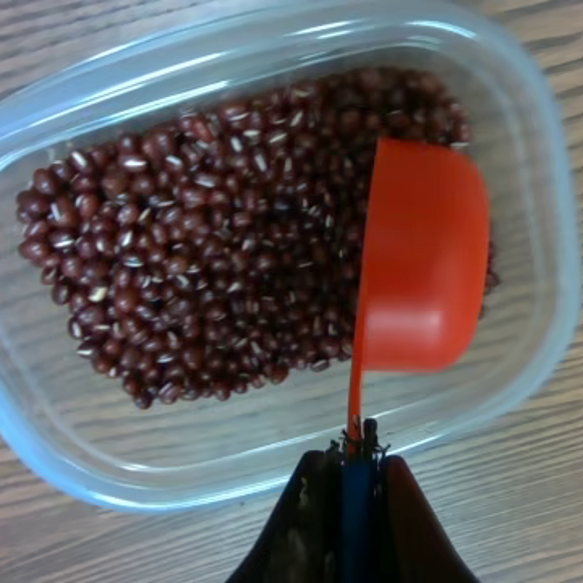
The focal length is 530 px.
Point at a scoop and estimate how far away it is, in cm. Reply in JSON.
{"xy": [426, 237], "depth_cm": 12.1}
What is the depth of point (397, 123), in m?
0.16
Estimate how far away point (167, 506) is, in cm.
24.0
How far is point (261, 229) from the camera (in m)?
0.17
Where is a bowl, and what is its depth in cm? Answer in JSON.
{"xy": [188, 454], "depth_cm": 23.2}
